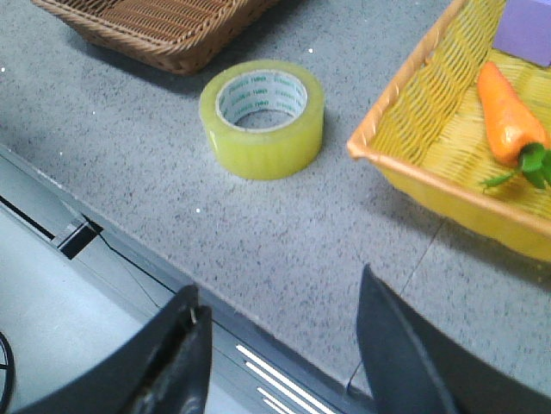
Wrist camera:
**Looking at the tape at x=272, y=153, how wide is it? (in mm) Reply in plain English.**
The breadth of the tape at x=272, y=153 is about 105 millimeters.

